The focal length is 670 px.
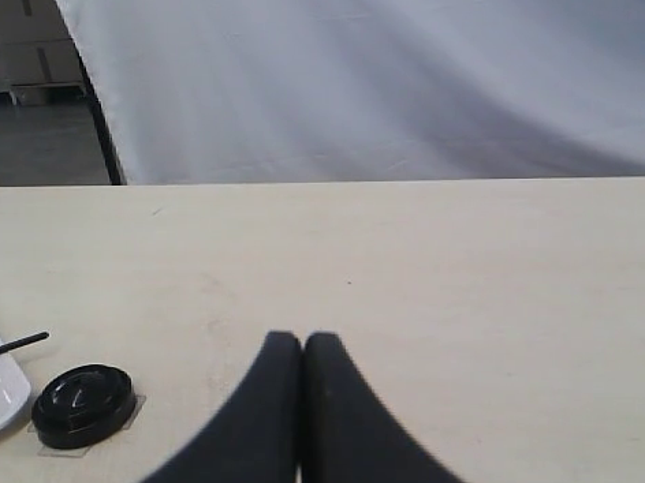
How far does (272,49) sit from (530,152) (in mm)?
475

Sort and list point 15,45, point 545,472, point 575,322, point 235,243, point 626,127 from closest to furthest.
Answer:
point 545,472
point 575,322
point 235,243
point 626,127
point 15,45

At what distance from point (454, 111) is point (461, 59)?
8.9 centimetres

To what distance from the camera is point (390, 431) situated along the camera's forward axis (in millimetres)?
85

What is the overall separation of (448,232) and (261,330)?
0.202 meters

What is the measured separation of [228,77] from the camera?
115.1cm

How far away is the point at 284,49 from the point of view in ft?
3.683

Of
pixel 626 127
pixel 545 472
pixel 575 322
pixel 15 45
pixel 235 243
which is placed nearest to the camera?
pixel 545 472

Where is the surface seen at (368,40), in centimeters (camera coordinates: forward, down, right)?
(110.6, -33.3, 7.5)

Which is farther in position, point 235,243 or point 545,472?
point 235,243

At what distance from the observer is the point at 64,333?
0.517 metres

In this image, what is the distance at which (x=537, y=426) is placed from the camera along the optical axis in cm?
39.2

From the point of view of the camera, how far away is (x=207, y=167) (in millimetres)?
1233

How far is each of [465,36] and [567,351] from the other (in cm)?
76.4

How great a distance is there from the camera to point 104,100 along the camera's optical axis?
1174 millimetres

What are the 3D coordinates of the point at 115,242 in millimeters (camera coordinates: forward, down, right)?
(648, 1, -202)

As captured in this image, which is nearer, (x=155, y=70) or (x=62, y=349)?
(x=62, y=349)

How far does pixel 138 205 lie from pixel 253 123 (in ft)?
1.675

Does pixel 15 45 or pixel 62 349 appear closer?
pixel 62 349

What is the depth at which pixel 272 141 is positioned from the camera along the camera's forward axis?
120.8 cm

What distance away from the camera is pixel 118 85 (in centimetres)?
116.1

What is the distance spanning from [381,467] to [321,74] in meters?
1.110

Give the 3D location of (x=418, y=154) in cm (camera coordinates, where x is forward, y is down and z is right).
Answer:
(120.1, -15.4, 17.0)
